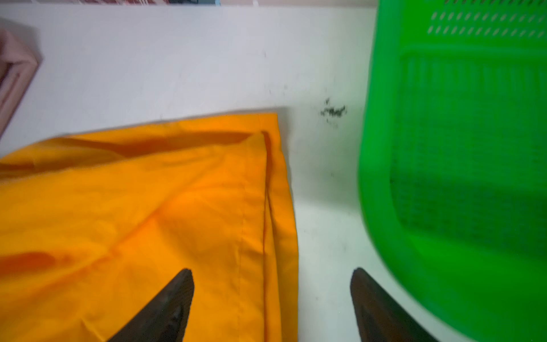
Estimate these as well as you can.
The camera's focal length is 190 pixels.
Measured left/right from the fingertips, the orange cloth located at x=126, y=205 sits 14.3 cm to the left.
To line the gripper up with the basket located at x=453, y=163, it needs to move 17.2 cm to the right.
Looking through the wrist camera, the vertical separation between the gripper's forward line and the basket is 1.0 cm up.
The forward distance from the fingertips along the gripper's pointing direction to the basket is 10.0 cm.
